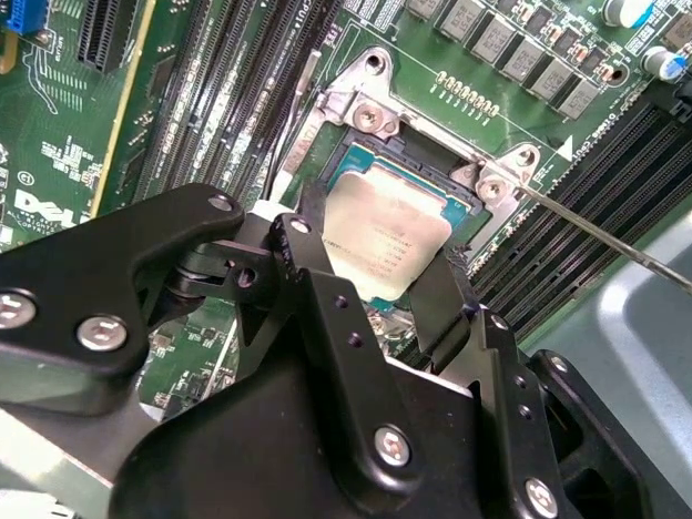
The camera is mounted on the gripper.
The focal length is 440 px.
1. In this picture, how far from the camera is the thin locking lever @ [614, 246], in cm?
10.4
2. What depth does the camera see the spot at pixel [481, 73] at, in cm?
12.4
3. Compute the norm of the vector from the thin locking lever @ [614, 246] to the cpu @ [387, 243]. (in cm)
6.7
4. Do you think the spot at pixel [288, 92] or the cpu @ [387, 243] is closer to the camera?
spot at pixel [288, 92]
